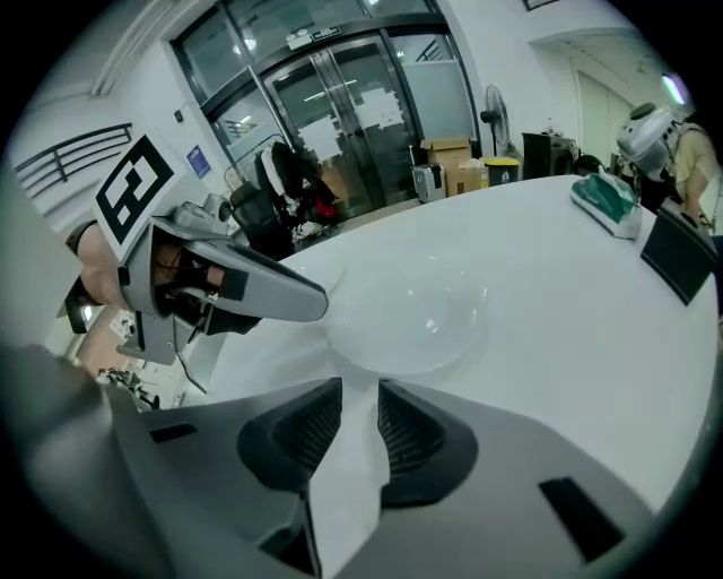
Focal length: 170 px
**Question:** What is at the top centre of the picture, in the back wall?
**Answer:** It is a set of glass double doors with dark frames.

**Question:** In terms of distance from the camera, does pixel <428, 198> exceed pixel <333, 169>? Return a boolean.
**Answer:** false

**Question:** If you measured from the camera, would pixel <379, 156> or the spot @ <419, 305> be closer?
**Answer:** the spot @ <419, 305>

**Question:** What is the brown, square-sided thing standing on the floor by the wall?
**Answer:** A cardboard box

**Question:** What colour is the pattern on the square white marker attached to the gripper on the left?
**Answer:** Black

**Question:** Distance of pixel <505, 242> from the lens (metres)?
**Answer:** 0.21 m

